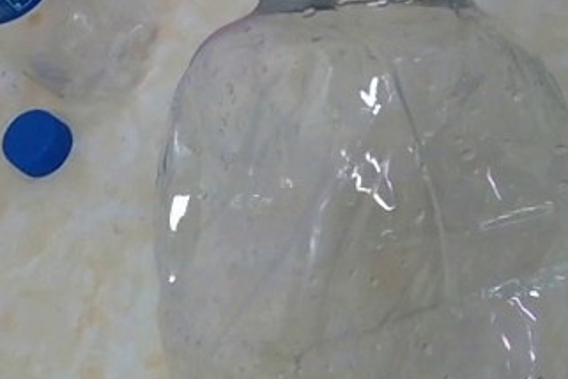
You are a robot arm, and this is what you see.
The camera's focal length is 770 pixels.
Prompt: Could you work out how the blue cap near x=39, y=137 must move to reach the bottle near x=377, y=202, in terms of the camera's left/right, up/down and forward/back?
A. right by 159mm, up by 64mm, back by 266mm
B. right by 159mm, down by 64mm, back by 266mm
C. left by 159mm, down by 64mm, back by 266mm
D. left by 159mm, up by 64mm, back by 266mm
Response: B.

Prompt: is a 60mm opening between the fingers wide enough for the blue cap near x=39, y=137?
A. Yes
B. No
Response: A.

